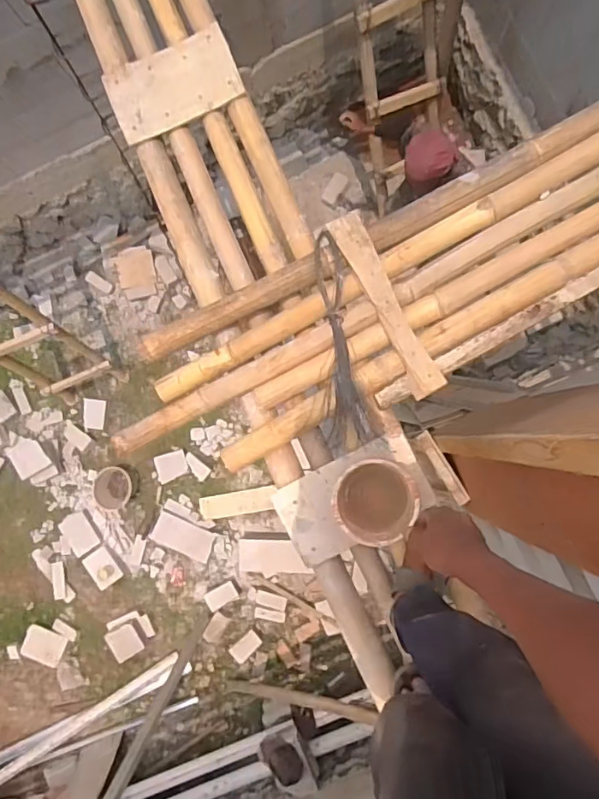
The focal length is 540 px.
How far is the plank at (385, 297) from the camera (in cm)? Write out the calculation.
Edges: (341, 216), (432, 392)
Real size ≈ 39.0 cm
Apparent size = √((432 − 341)² + (392 − 216)²) = 198 px
Distance = focal length × real size ÷ apparent size = 540 × 39.0 ÷ 198 = 106.4 cm
